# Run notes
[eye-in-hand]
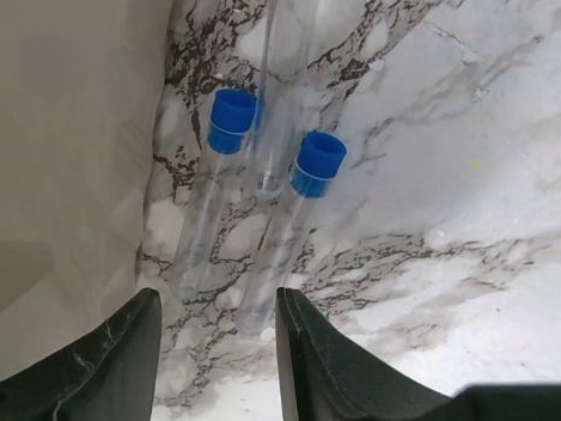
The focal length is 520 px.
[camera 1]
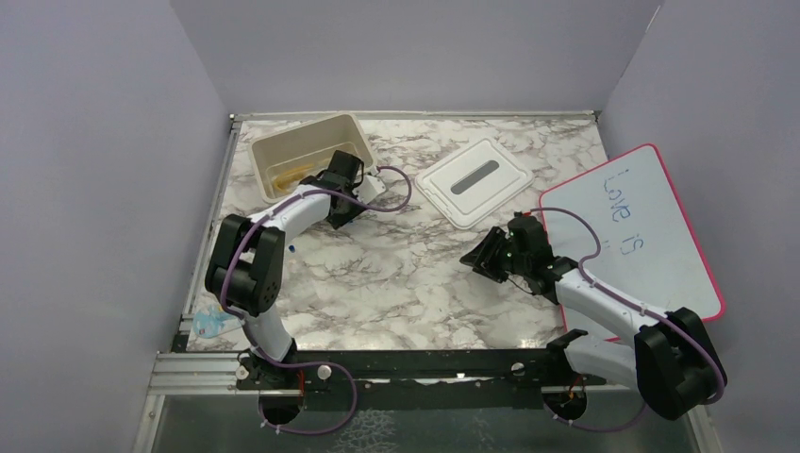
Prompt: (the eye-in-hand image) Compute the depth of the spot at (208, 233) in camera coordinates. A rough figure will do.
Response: 188 mm

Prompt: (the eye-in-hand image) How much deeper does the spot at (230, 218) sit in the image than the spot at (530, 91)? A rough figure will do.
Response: 47 mm

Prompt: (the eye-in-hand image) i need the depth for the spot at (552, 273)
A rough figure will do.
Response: 156 mm

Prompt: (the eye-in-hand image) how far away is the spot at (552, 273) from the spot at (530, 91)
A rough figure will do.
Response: 55 mm

